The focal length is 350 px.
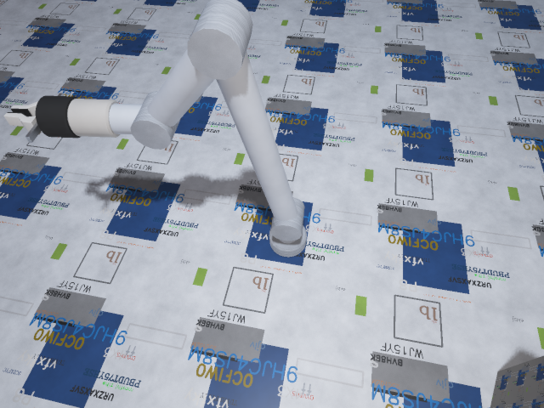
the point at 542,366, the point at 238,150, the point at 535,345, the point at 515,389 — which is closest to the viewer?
the point at 542,366

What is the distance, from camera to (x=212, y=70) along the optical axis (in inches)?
16.66

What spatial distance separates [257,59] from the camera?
1.238m

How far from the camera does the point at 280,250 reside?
30.73 inches

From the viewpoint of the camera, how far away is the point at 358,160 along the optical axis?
958 millimetres

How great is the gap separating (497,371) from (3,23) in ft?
6.612

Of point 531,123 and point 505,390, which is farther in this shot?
point 531,123

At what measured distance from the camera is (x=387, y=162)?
3.114 feet

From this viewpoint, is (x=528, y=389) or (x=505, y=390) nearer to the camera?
(x=528, y=389)

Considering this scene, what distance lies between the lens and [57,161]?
1.002 meters

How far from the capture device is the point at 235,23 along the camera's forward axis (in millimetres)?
400

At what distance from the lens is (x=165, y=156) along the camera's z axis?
3.262 ft

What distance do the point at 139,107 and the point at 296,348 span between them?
52.7cm

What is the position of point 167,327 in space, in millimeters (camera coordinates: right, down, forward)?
(-216, 255, 726)

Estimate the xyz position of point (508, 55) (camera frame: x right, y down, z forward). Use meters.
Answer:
(0.801, -0.502, 1.191)

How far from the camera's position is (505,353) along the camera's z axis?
673 millimetres

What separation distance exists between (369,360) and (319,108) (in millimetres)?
721

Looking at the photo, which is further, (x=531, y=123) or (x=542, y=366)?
(x=531, y=123)

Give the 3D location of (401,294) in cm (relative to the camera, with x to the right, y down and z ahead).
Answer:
(27.4, 19.2, 74.5)

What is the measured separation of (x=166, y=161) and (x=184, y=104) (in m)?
0.508

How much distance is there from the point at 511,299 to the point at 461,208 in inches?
9.04

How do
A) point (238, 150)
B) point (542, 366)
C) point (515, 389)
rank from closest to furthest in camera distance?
point (542, 366) < point (515, 389) < point (238, 150)

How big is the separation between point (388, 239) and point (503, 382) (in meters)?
0.335
